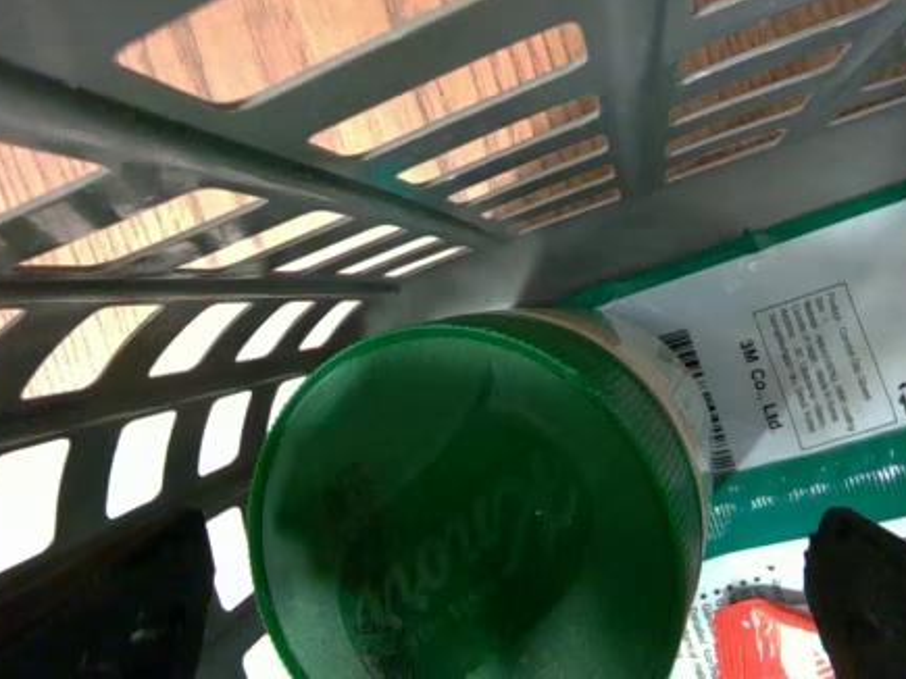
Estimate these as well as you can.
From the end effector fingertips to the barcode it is 8.5 centimeters.
